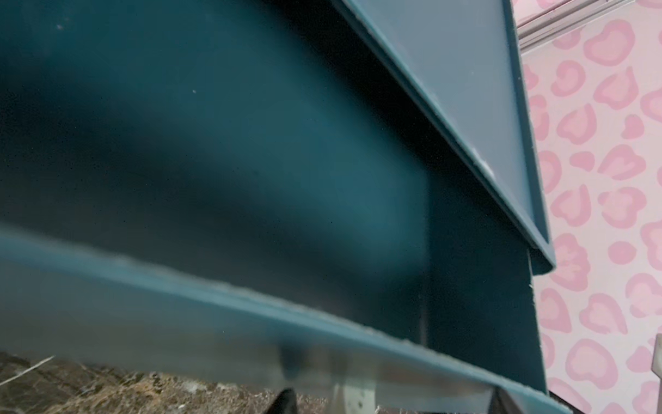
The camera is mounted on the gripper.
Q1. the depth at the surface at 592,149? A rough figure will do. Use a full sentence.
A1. The surface at 592,149 lies at roughly 21 inches from the camera.

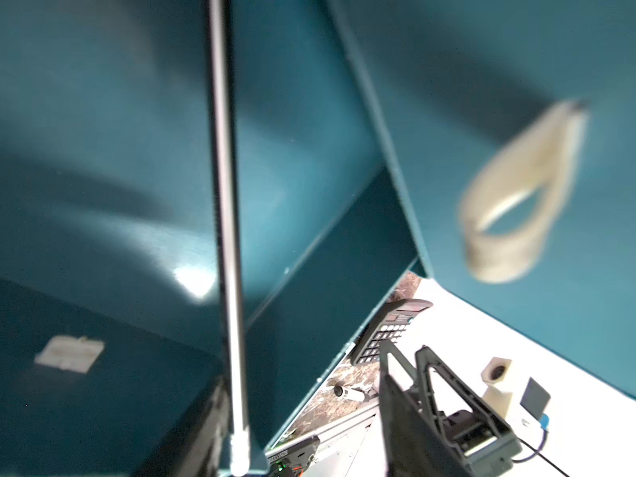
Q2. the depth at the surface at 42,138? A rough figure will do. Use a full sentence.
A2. The surface at 42,138 lies at roughly 3 inches from the camera.

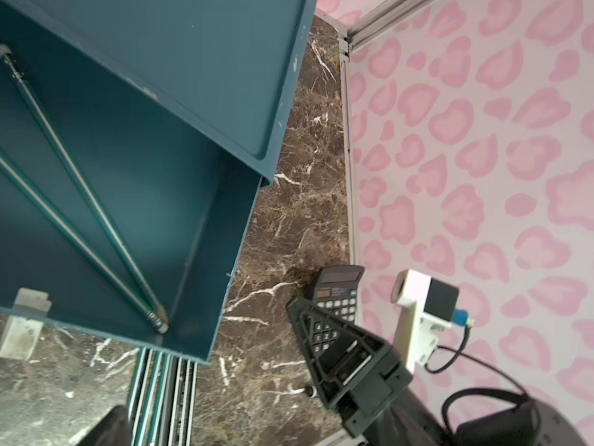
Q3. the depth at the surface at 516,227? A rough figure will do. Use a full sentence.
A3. The surface at 516,227 lies at roughly 22 inches from the camera.

